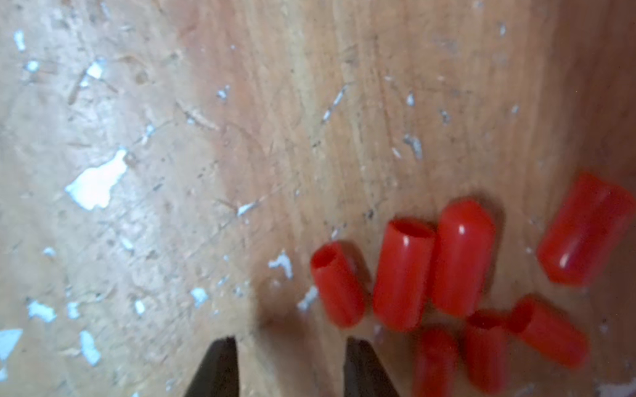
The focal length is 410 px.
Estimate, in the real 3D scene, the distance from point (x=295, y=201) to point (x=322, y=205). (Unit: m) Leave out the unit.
0.006
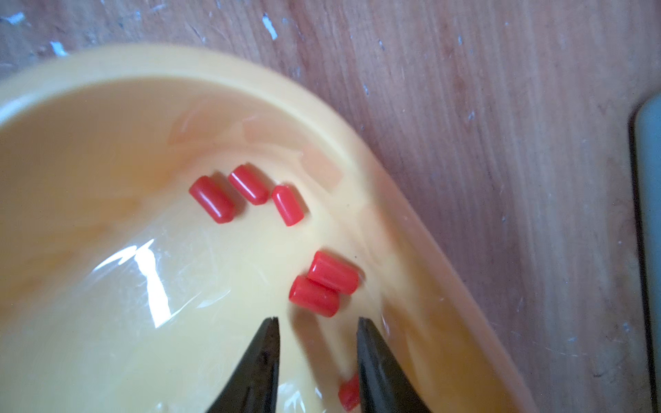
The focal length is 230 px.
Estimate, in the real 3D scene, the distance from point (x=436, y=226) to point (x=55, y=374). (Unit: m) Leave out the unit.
0.189
